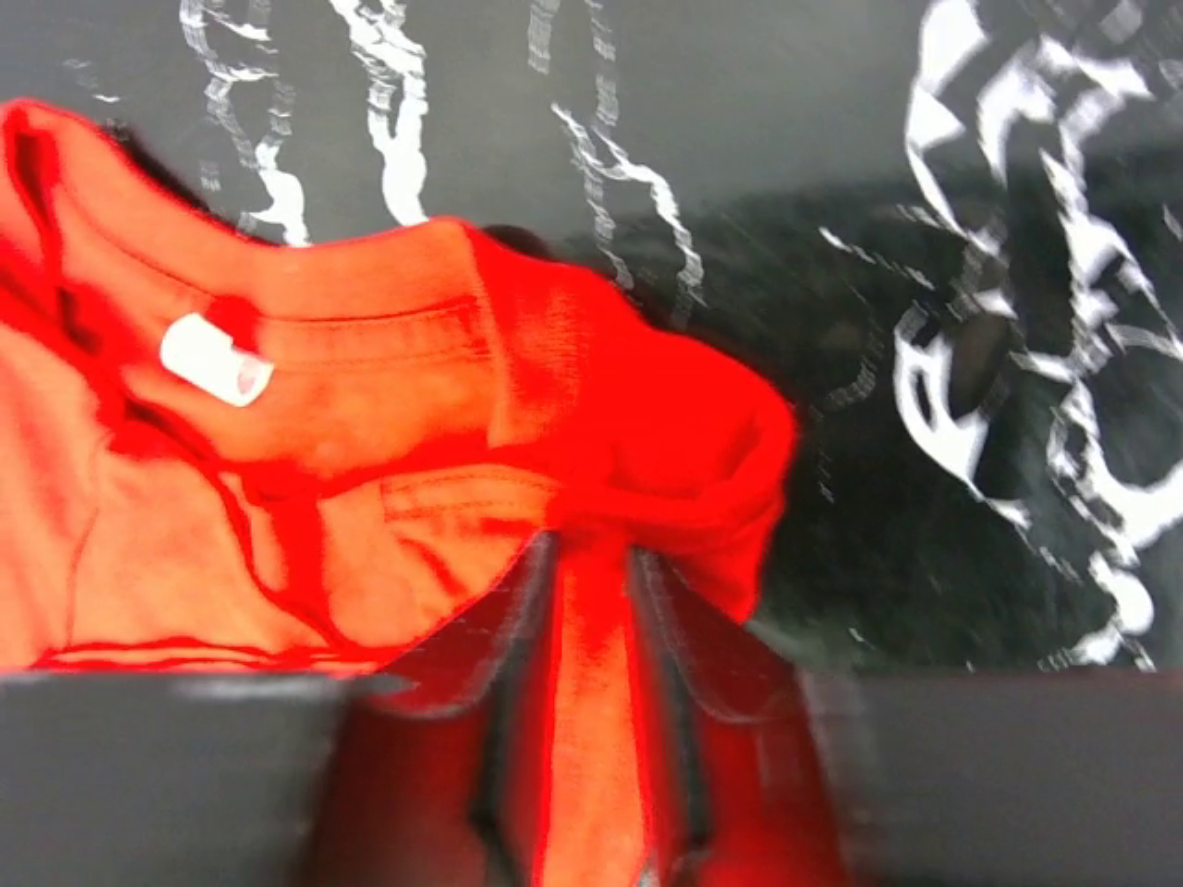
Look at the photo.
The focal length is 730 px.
[request] how long is the small white tag
[reply] 2.7 centimeters.
[request] Range to the small white tag?
[reply] 16.6 centimeters.
